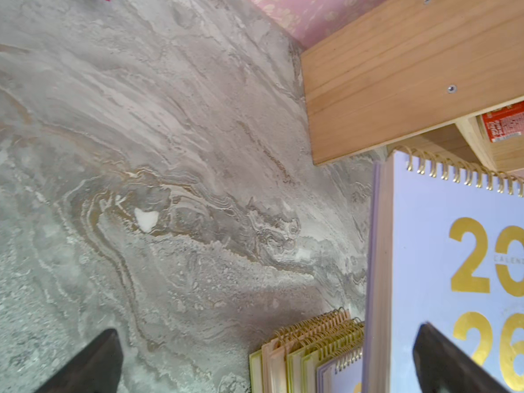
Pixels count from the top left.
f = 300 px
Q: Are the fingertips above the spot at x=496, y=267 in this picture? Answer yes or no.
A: no
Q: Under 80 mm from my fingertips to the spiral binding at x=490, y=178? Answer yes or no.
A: no
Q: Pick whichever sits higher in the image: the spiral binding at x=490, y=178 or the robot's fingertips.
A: the spiral binding at x=490, y=178
